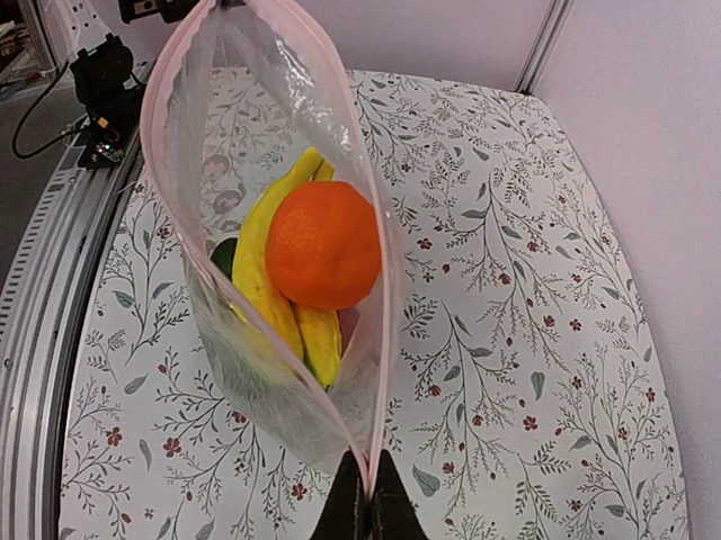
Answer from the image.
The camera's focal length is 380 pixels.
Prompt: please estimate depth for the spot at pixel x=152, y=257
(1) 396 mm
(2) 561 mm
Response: (1)

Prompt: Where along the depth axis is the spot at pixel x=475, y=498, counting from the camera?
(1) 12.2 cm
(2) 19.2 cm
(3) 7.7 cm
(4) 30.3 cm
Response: (4)

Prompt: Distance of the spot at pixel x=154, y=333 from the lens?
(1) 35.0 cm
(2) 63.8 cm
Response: (1)

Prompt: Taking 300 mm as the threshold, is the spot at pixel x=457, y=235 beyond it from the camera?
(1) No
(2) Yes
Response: (2)

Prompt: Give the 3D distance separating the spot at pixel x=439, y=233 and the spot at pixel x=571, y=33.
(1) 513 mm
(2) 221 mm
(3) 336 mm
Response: (1)

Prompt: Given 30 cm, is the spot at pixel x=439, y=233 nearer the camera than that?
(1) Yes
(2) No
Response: (2)

